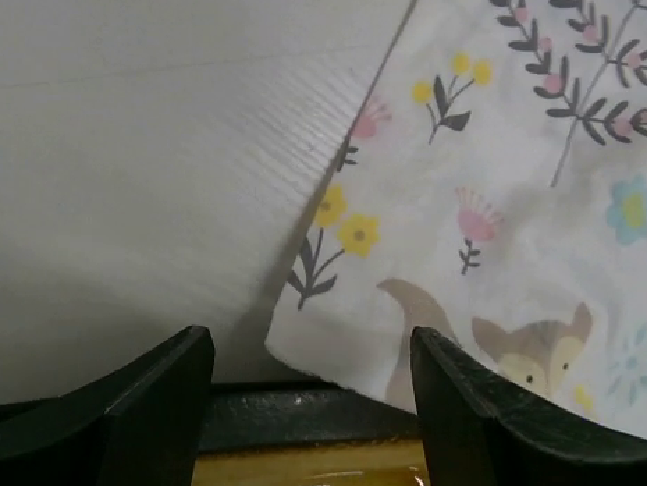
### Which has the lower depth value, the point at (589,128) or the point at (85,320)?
point at (85,320)

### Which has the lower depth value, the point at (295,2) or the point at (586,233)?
point at (295,2)

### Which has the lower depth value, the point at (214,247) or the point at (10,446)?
point at (10,446)

